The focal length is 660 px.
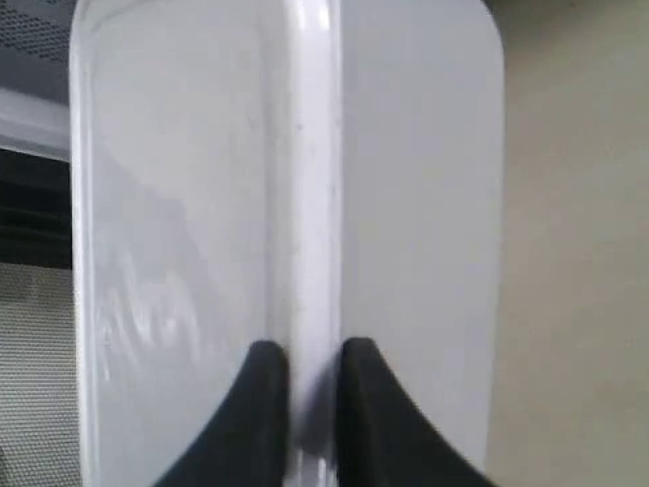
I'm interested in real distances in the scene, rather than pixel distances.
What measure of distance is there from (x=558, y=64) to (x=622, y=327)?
0.393 feet

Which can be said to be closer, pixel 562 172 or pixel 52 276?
pixel 562 172

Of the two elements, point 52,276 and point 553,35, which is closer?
point 553,35

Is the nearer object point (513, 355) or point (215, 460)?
point (215, 460)

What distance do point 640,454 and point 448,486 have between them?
20.7cm

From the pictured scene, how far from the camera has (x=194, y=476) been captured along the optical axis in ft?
0.255

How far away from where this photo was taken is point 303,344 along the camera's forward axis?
0.367 feet

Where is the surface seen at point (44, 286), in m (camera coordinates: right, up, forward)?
(-0.168, -0.026, 0.397)

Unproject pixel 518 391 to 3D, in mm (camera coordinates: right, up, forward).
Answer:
(84, -64, 289)

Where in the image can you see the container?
(196, 188)

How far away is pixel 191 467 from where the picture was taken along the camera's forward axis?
80mm

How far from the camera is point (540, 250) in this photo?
0.291 m

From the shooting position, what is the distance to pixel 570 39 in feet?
0.971

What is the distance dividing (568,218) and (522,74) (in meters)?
0.075

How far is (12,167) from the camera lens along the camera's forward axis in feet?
1.187

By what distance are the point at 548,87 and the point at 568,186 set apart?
0.049m

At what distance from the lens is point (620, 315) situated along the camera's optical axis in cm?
26.2

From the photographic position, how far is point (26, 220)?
1.225ft
